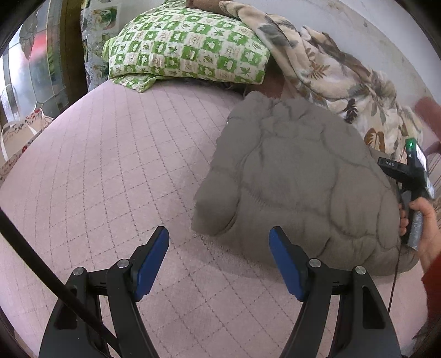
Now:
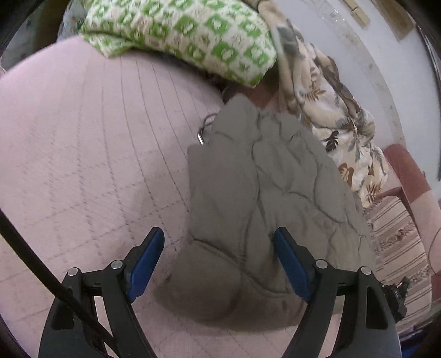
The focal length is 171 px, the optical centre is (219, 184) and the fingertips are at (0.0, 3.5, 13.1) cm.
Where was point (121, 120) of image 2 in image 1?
[166, 133]
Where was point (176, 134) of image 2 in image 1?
[207, 133]
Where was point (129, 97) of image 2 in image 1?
[167, 116]
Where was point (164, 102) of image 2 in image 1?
[195, 114]
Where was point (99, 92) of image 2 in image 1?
[144, 117]
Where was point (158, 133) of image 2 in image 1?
[193, 136]
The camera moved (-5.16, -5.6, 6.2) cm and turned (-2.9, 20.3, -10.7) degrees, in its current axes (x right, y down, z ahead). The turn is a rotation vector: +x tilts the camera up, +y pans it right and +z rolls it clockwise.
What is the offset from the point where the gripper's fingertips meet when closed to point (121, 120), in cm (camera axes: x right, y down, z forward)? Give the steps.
Match in image 1: (166, 133)
Lens distortion: too large to triangulate
Depth by eye ≈ 18.7 cm
Right of the camera ≈ -12.9 cm
Down from the camera ≈ -8.5 cm
From the fingertips = (right, down, depth) - fingertips = (-12.9, -8.5, 18.7) - (0.0, 3.5, 13.1) = (-12.9, -12.0, 5.6) cm
Would closing now pinch that exact spot? no
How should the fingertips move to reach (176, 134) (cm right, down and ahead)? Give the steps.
Match in image 1: (207, 133)
Lens distortion: too large to triangulate
Depth by eye ≈ 23.4 cm
Right of the camera ≈ -6.3 cm
Down from the camera ≈ -7.3 cm
From the fingertips = (right, down, depth) - fingertips = (-6.3, -7.3, 23.4) - (0.0, 3.5, 13.1) = (-6.3, -10.8, 10.3) cm
Would closing now pinch that exact spot? no
